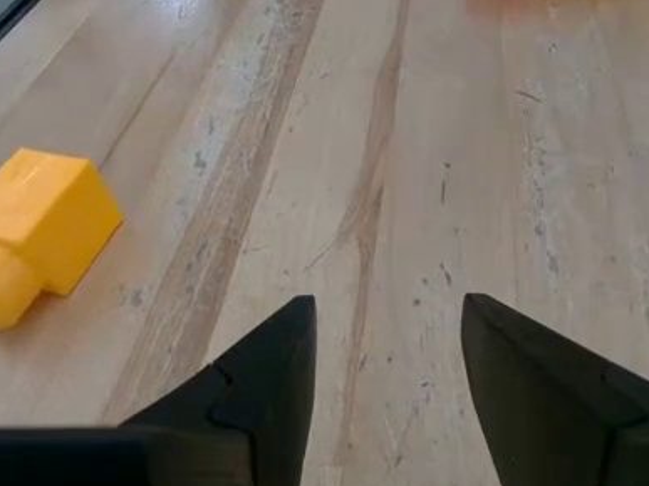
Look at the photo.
- From where this photo was taken, how far away is the surface at (349, 265) in cm?
= 18.4
- Let me know the depth of the surface at (544, 148). Give it in cm.
= 20.8
- The surface at (594, 201): more than 40 cm from the lens or not? (Y/N)
= N
- depth of the surface at (326, 374)
Give it in cm.
= 16.1
- What's the camera's distance to the surface at (344, 230) in cm?
= 19.4
